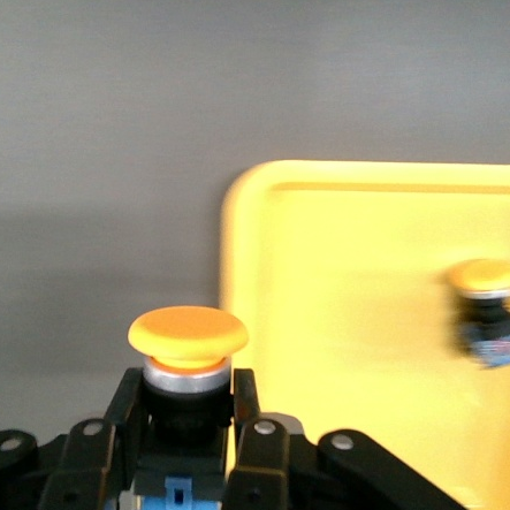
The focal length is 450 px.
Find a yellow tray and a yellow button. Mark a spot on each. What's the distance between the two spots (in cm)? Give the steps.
Yellow tray: pixel (340, 252), depth ≈ 33.8 cm
Yellow button: pixel (189, 339), depth ≈ 13.9 cm
Offset across the image ≈ 10.8 cm
Depth offset = 33.8 − 13.9 = 19.9 cm
Straight-line distance = √(offset across the image² + depth offset²) = √(10.8² + 19.9²) = 22.6 cm
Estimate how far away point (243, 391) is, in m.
0.14
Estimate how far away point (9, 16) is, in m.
0.30
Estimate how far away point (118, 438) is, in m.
0.12
